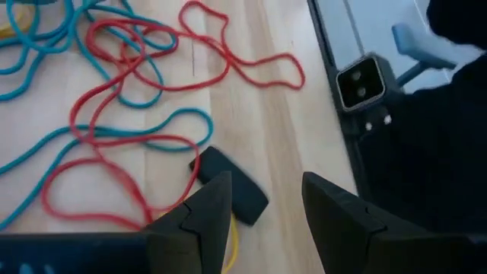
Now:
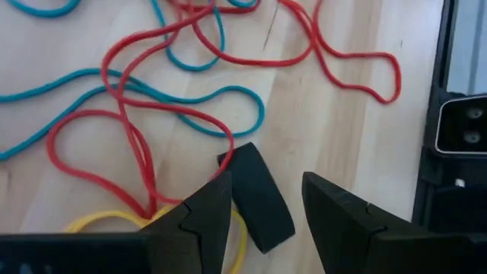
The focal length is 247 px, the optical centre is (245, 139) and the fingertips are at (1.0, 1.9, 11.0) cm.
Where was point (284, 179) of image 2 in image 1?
[246, 165]
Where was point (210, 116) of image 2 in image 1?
[173, 135]
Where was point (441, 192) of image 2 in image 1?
[362, 140]
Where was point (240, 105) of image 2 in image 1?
[191, 121]
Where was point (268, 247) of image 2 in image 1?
[253, 221]
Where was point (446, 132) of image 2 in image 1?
[346, 95]
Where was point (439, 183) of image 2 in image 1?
[359, 133]
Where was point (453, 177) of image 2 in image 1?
[364, 124]
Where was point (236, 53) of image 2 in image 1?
[174, 84]
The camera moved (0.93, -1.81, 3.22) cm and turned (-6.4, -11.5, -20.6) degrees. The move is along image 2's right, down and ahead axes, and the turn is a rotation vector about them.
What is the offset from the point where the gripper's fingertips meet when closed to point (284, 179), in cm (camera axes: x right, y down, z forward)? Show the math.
Match in image 1: (246, 165)
Lens distortion: small
With the camera's turn undone = (246, 165) rotated by (6.4, 11.5, 20.6) degrees = (291, 146)
Parallax in y = 146 - 179 = -33 px
Pixels from centre = 146 - 139 = 7 px
Depth = (focal length · move down - pixels from centre · move ahead) / parallax = (247 · (-1.81) - 7 · 3.22) / (-33) = (-447.07 - 22.54) / (-33) = -469.61 / (-33) = 14.2 cm
Right of the camera = (x - centre x) · depth / focal length = (284 - 245) · 14.2 / 247 = 2.2 cm
Down from the camera = (y - centre y) · depth / focal length = (179 - 139) · 14.2 / 247 = 2.3 cm
Offset = (right, down, depth) - fingertips = (2.2, 2.3, 14.2) - (1.0, 1.9, 11.0) = (1.2, 0.4, 3.2) cm
Between the fingers? no
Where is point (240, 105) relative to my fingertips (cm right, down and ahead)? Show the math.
Match in image 1: (191, 121)
Lens distortion: small
With the camera's turn undone = (191, 121) rotated by (6.4, 11.5, 20.6) degrees = (255, 85)
Parallax in y = 85 - 105 = -20 px
Pixels from centre = 85 - 139 = -54 px
Depth = (focal length · move down - pixels from centre · move ahead) / parallax = (247 · (-1.81) - (-54) · 3.22) / (-20) = (-447.07 - (-173.88)) / (-20) = -273.19 / (-20) = 13.7 cm
Right of the camera = (x - centre x) · depth / focal length = (240 - 245) · 13.7 / 247 = -0.3 cm
Down from the camera = (y - centre y) · depth / focal length = (105 - 139) · 13.7 / 247 = -1.9 cm
Offset = (right, down, depth) - fingertips = (-0.3, -1.9, 13.7) - (1.0, 1.9, 11.0) = (-1.3, -3.8, 2.7) cm
Between the fingers? no
